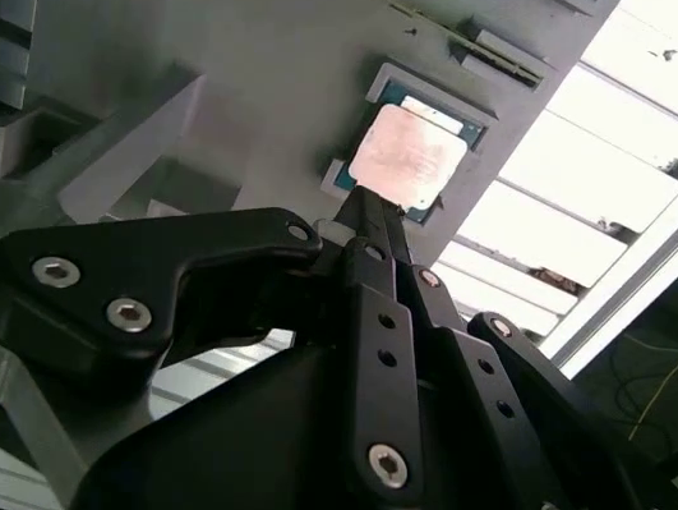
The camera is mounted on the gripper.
<question>Quick one: depth of pixel (226, 242) (cm)?</question>
<answer>roughly 9.9 centimetres</answer>
<question>Please determine how far apart pixel (82, 13) and pixel (647, 494) are. Answer in cm.</question>
<answer>roughly 25.1 centimetres</answer>
<question>What is the distance between the camera and pixel (658, 394) (cm)?</question>
<answer>roughly 142.3 centimetres</answer>
<question>camera distance: pixel (531, 53) less than pixel (480, 408)? Reply YES or NO.</question>
<answer>NO</answer>
<question>How far away does pixel (82, 13) sit from the point where this was shot (cm)?</question>
<answer>roughly 21.2 centimetres</answer>
<question>What's the camera depth reading for pixel (401, 451) (cm)?</question>
<answer>roughly 6.7 centimetres</answer>
